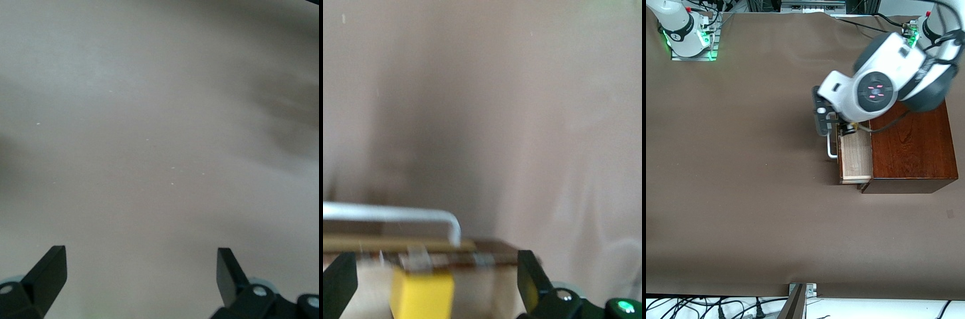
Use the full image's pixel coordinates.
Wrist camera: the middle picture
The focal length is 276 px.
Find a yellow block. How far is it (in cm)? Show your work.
Location: (423, 301)
Edges: (389, 300), (452, 304)
Size in pixels = √((452 - 389)² + (304 - 300)²) = 63 px
True size ≈ 6.3 cm
Distance from the camera = focal length × true size / size in pixels = 276 × 6.3 / 63 = 27.6 cm
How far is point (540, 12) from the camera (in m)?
0.490
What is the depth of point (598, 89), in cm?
55.2
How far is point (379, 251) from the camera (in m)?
0.281
